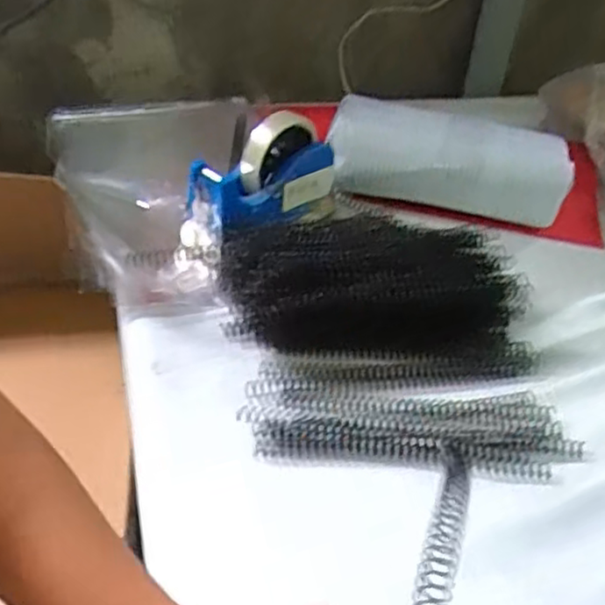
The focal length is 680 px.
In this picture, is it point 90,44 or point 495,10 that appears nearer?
point 90,44

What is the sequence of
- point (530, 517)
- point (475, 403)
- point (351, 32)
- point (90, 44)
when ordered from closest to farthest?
point (530, 517)
point (475, 403)
point (90, 44)
point (351, 32)

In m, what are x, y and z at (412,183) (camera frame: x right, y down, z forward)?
(0.116, -0.125, 0.716)

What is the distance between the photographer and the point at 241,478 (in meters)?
0.475

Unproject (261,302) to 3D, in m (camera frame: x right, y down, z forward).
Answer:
(-0.031, 0.000, 0.511)

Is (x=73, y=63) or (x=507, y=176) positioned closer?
(x=507, y=176)

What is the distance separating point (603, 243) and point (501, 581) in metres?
0.472

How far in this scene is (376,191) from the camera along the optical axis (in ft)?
2.378

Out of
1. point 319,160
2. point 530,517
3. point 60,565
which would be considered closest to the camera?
point 60,565

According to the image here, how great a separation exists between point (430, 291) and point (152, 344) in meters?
0.228

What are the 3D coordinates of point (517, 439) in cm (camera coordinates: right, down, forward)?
(15.9, 10.1, 50.3)

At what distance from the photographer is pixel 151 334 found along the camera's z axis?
0.559m

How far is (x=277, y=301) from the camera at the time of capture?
503 millimetres

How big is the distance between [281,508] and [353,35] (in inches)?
29.70

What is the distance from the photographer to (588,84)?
84.2 cm

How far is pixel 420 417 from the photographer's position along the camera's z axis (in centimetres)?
50.9

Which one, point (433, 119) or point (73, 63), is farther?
point (73, 63)

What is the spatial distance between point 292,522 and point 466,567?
0.125 m

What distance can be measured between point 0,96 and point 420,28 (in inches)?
24.95

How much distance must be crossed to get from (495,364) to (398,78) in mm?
678

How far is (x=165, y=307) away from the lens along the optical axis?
22.79 inches

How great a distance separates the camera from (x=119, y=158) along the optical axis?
0.882 metres

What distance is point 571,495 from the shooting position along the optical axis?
0.476 metres
